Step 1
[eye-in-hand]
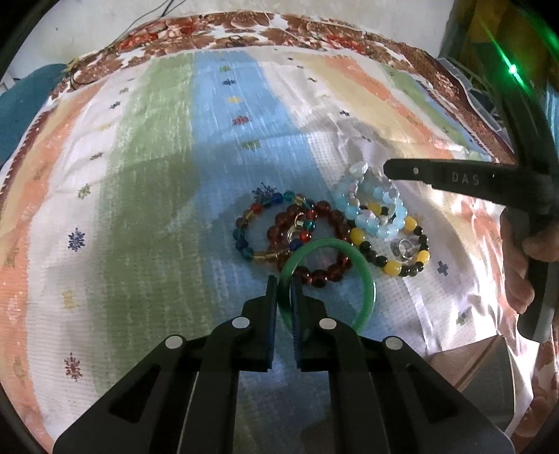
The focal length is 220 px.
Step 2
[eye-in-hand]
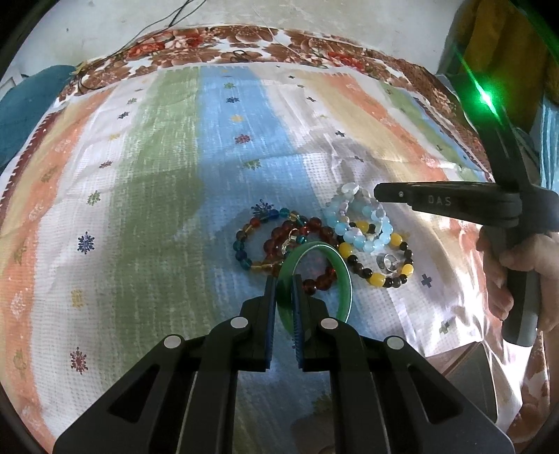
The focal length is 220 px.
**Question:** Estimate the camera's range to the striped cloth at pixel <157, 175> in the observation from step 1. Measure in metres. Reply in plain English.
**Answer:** The range from the camera to the striped cloth at pixel <157, 175> in the observation from step 1 is 0.174 m.

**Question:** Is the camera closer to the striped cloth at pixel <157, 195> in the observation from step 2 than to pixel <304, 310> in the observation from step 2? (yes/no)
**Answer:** No

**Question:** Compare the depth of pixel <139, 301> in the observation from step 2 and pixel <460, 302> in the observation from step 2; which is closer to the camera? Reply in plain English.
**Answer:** Comparing how far pixel <139, 301> in the observation from step 2 and pixel <460, 302> in the observation from step 2 are from the camera, the nearer is pixel <139, 301> in the observation from step 2.

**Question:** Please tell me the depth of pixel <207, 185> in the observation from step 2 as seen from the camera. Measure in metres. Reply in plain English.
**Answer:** Relative to the camera, pixel <207, 185> in the observation from step 2 sits at a depth of 0.204 m.

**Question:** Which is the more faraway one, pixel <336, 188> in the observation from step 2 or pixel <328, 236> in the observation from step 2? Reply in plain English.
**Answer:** Ranking pixel <336, 188> in the observation from step 2 and pixel <328, 236> in the observation from step 2 by depth, the farther comes out as pixel <336, 188> in the observation from step 2.

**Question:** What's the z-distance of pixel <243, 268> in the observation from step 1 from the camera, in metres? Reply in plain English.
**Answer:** The depth of pixel <243, 268> in the observation from step 1 is 0.149 m.

